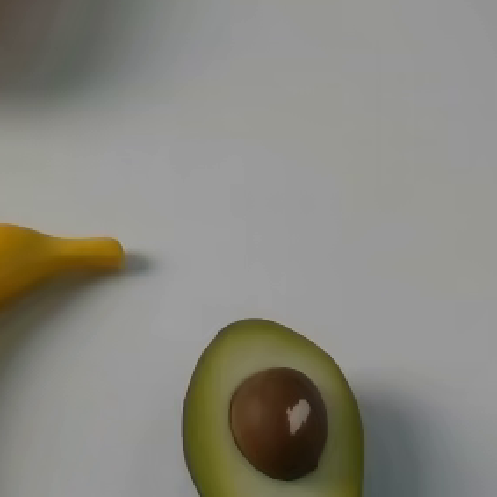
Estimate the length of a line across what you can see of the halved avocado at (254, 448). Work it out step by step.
True size ≈ 6.2 cm
Opposite edges: (183, 448), (362, 448)
Size in the image = 362 - 183 = 179 px
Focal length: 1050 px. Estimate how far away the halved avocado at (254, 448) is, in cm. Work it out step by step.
Distance = focal length * true size / size in the image = 1050 * 6.2 / 179 = 36.4 cm
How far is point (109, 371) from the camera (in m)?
0.418
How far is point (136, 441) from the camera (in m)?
0.398
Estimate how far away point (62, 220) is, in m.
0.469
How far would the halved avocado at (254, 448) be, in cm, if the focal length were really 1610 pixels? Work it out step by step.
Distance = focal length * true size / size in the image = 1610 * 6.2 / 179 = 55.8 cm
